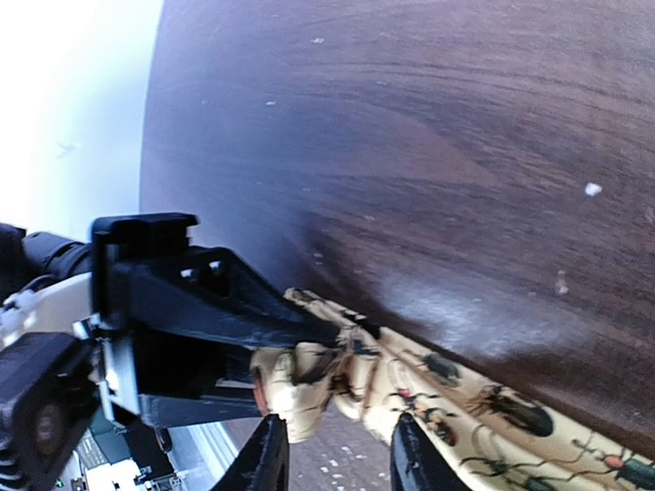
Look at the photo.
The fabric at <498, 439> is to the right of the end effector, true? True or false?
true
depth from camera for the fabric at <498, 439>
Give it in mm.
~80 millimetres
